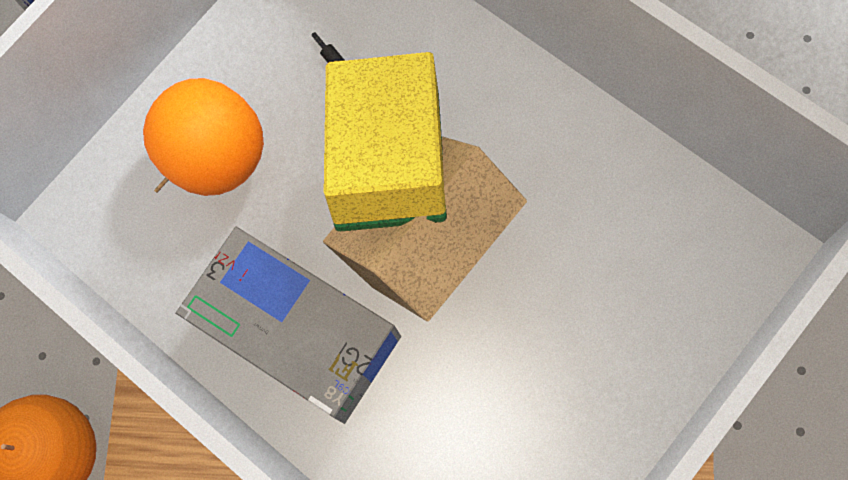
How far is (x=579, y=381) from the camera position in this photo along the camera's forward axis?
1.901 ft

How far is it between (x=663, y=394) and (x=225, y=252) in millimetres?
254

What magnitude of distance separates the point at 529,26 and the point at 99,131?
27.2 centimetres

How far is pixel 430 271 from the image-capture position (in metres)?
0.540

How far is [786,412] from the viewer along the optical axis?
56.8 cm

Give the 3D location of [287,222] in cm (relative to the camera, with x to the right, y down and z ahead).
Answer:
(-8.1, -1.0, 62.0)

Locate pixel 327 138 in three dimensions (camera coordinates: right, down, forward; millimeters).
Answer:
(-49, -52, 530)

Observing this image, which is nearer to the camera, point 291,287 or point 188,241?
point 291,287

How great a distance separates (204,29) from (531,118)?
0.704 ft

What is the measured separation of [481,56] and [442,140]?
94mm

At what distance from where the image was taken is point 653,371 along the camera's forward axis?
57.7 centimetres

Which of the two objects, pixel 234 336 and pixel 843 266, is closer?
pixel 843 266

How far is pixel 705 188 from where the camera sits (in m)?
0.602

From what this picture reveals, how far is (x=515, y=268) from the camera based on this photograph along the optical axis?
1.968 ft

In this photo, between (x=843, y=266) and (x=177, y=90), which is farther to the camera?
(x=177, y=90)

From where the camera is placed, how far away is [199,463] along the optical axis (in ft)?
1.934

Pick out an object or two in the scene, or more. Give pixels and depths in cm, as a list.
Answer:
- box [429, 247]: 53.7 cm

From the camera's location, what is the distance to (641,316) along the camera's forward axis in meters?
0.586
